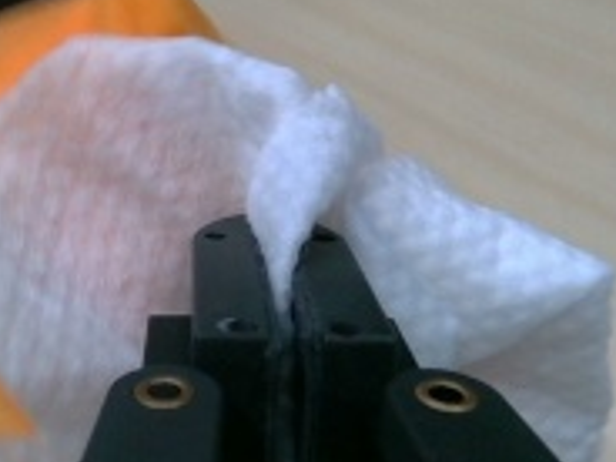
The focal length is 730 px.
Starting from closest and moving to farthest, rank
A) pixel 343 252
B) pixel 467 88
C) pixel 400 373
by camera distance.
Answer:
pixel 400 373
pixel 343 252
pixel 467 88

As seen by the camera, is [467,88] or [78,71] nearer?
[78,71]

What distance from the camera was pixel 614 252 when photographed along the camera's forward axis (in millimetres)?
250

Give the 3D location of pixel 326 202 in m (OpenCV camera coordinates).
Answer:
(0.002, -0.004, 0.107)

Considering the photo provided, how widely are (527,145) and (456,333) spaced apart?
7.72 inches

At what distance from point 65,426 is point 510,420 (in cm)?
6.8

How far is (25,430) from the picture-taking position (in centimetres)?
10.7

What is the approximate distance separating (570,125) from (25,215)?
0.769 ft

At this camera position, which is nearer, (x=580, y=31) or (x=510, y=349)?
(x=510, y=349)

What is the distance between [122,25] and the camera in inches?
4.96

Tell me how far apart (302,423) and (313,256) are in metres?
0.024

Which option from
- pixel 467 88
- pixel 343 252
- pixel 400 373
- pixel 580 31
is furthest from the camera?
pixel 580 31

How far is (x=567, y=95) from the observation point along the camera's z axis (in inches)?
12.04

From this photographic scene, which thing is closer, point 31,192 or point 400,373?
point 400,373

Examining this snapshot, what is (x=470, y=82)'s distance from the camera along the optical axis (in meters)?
0.316

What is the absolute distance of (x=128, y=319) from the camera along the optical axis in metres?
0.112

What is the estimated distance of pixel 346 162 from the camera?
0.369ft

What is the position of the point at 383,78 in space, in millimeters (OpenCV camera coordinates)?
(31, -66, 321)

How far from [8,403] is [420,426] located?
7.1 cm

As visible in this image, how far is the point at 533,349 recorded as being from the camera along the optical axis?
0.357ft

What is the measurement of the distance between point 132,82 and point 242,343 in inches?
2.14

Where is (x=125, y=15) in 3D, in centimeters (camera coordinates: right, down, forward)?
(-3.3, -3.9, 12.7)

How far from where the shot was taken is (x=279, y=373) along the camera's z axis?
0.276 ft
